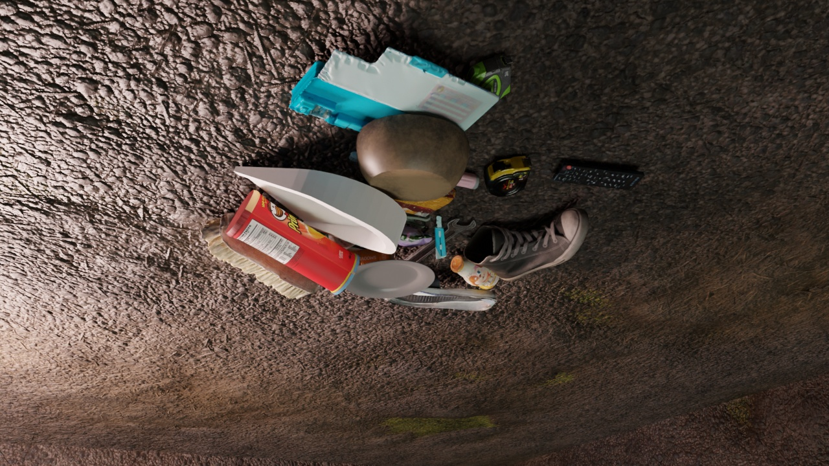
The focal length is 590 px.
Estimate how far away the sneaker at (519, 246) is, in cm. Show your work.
Opposite edges: (464, 253), (588, 228)
Real size parallel to the image plane ≈ 23.7 cm
Size in pixels = √((588 - 464)² + (253 - 228)²) = 126 px
Distance = focal length · real size / size in pixels = 590 · 23.7 / 126 = 111.0 cm
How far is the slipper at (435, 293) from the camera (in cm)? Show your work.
Opposite edges: (387, 299), (493, 306)
Real size parallel to the image plane ≈ 22.8 cm
Size in pixels = √((493 - 387)² + (306 - 299)²) = 106 px
Distance = focal length · real size / size in pixels = 590 · 22.8 / 106 = 126.9 cm
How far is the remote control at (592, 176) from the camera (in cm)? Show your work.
Opposite edges: (555, 170), (642, 177)
Real size parallel to the image plane ≈ 14.9 cm
Size in pixels = √((642 - 555)² + (177 - 170)²) = 87 px
Distance = focal length · real size / size in pixels = 590 · 14.9 / 87 = 101.0 cm
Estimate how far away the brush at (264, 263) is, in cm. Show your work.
Opposite edges: (211, 221), (300, 297)
Real size parallel to the image plane ≈ 21.8 cm
Size in pixels = √((300 - 211)² + (297 - 221)²) = 117 px
Distance = focal length · real size / size in pixels = 590 · 21.8 / 117 = 109.9 cm
